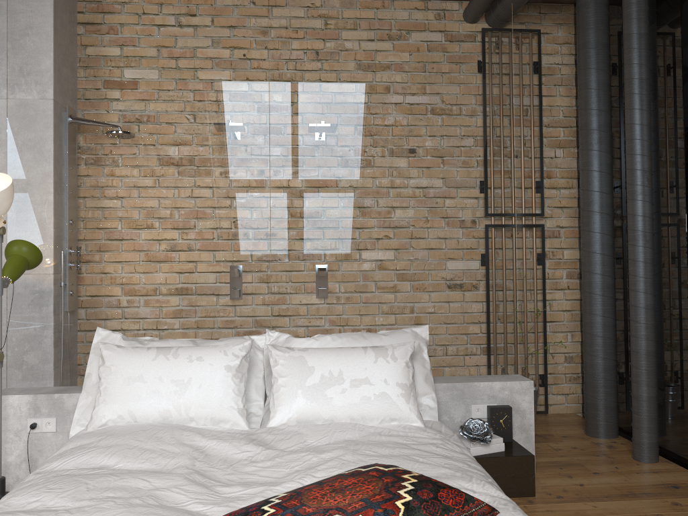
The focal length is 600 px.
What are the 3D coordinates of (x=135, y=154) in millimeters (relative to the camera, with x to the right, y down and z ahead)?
(-1145, -566, 3271)

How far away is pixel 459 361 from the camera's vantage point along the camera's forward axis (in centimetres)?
339

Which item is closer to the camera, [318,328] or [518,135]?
[318,328]

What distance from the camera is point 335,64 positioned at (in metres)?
3.37

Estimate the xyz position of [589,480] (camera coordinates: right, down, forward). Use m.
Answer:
(1.27, 1.15, 3.09)

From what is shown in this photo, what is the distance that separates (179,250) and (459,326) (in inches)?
64.0

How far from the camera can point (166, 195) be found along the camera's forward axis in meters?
3.28

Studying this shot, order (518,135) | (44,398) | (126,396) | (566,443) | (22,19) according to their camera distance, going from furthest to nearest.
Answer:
(518,135) → (566,443) → (22,19) → (44,398) → (126,396)

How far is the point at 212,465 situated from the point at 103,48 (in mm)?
2339

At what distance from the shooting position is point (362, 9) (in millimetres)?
3396

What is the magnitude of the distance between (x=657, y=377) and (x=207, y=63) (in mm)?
3215

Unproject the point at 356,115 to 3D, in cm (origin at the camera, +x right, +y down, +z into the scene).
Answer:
(7, -81, 338)

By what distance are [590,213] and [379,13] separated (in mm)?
1859

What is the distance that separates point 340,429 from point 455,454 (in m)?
0.50

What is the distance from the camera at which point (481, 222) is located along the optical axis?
3422 mm

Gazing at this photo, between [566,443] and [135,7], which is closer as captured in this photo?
[135,7]

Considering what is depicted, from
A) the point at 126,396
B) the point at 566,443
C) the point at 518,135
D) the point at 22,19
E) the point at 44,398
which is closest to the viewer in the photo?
the point at 126,396

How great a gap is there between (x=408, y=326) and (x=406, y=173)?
0.87m

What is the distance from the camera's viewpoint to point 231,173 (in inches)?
130

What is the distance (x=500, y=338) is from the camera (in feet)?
11.2

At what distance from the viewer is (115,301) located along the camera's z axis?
324 cm

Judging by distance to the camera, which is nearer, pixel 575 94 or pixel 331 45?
pixel 331 45

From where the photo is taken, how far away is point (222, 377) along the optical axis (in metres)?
2.70
